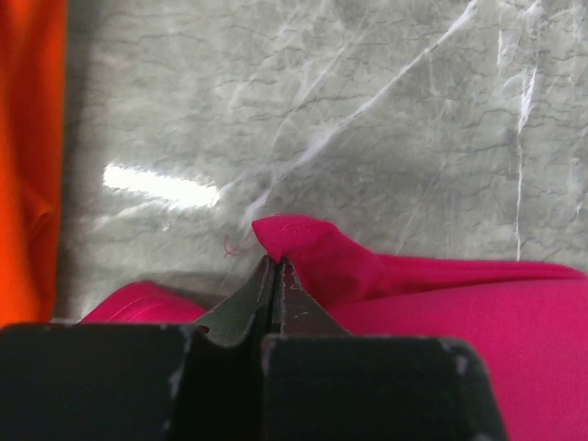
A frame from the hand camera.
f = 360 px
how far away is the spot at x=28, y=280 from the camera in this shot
128 mm
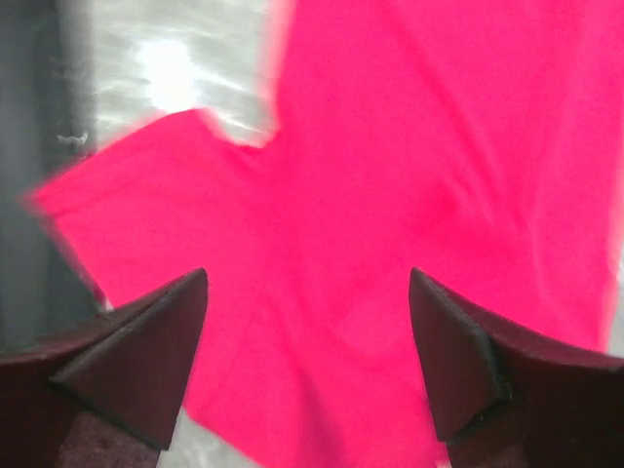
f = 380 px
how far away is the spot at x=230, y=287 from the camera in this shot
292 mm
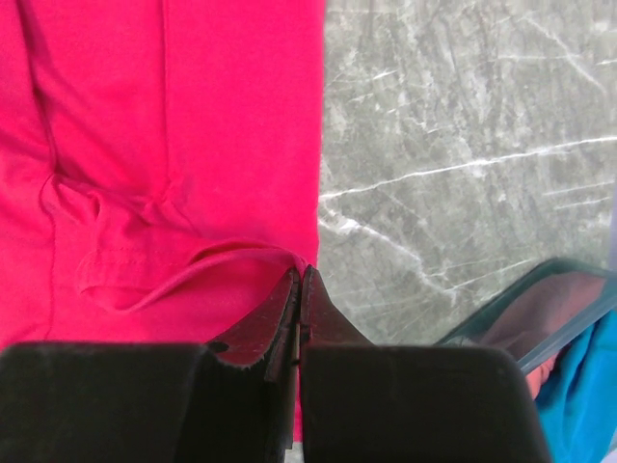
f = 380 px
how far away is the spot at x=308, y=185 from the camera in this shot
254 mm
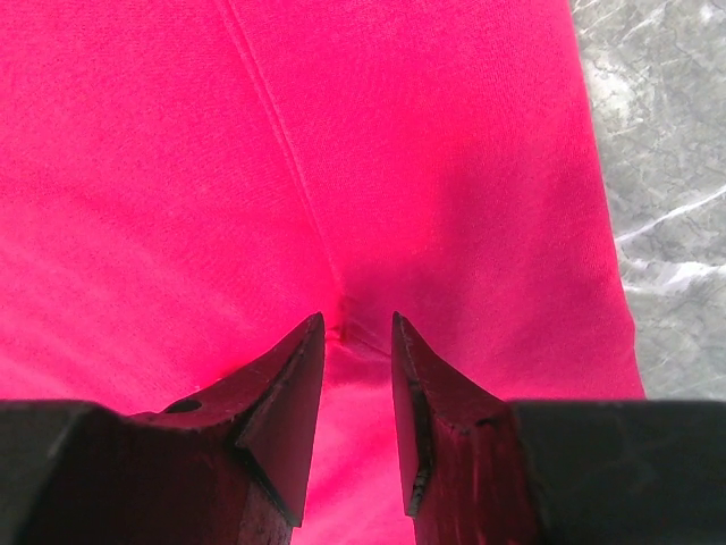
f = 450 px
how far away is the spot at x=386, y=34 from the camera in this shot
121 mm
